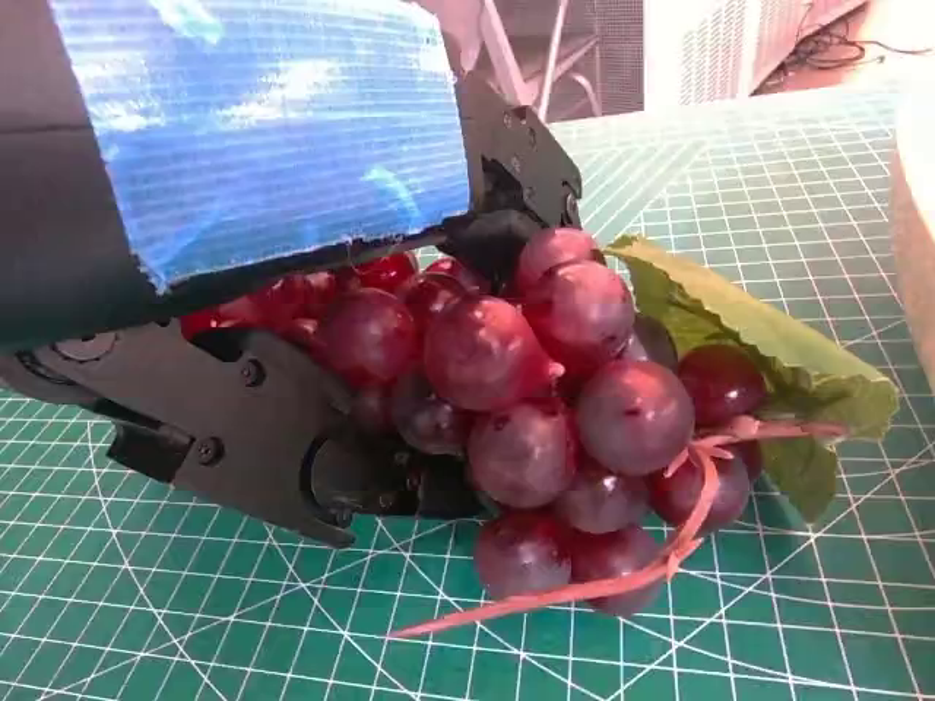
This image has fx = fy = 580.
How far apart are the grape seen at (541, 425) and the leaf seen at (760, 352) in real space, point to point? Tell me briefly.
Around 1.7 inches, point to point.
Report the depth value at the leaf. Tell me briefly.
About 3.9 inches.
I'd like to know the width of the grape. Tell me briefly.
Around 0.7 inches across.
How far into the scene is the grape, counting from the camera? Tell me briefly.
Roughly 3.6 inches from the viewpoint.
